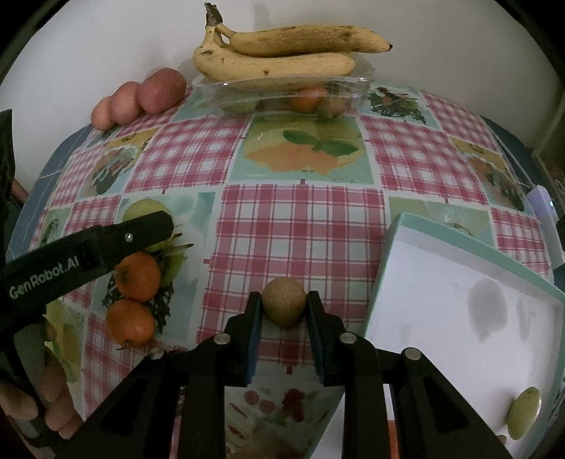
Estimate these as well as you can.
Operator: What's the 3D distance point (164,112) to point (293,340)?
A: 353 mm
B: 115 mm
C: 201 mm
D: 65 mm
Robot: A
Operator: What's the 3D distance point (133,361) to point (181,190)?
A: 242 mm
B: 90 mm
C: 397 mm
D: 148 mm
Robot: D
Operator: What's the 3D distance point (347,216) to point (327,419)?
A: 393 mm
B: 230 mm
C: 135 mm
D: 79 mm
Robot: C
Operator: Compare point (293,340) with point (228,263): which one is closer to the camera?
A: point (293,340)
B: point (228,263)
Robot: A
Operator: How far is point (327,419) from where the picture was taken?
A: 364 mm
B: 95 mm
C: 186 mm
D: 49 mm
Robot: B
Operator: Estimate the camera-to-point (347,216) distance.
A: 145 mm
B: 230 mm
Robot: A
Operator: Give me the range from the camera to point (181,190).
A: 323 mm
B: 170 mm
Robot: B
